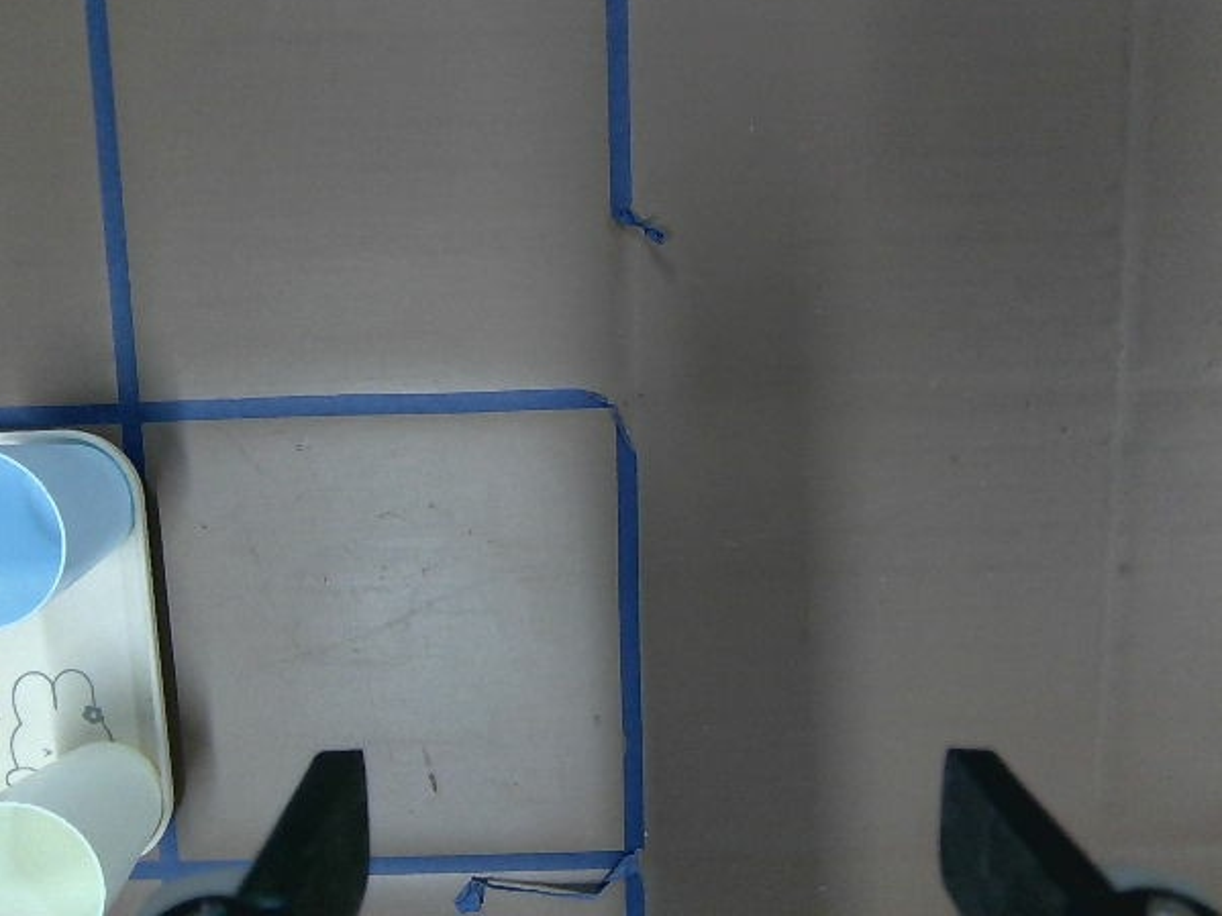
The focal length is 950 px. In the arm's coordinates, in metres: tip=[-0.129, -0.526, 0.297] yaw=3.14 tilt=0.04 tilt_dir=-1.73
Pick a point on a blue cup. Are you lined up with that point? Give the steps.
Blue cup: at (29, 517)
Where the gripper would land: (617, 500)
Error right in the picture ≈ -0.284 m
Error up in the picture ≈ 0.001 m
Picture right, in the arm's axes = (cos(yaw), sin(yaw)) = (cos(3.14), sin(3.14)) = (-1.000, 0.002)
Picture up, in the arm's axes = (-sin(yaw), cos(yaw)) = (-0.002, -1.000)
Move = error right × picture right + error up × picture up = -0.284 × (-1.000, 0.002) + 0.001 × (-0.002, -1.000) = (0.284, -0.002) m
Target = tip + move = (-0.129, -0.526) + (0.284, -0.002) = (0.155, -0.528) m
Length of the move = √(0.284² + (-0.002)²) = 0.284 m
Lined up (within 0.02 m)? 0.284 ≥ 0.02, so no
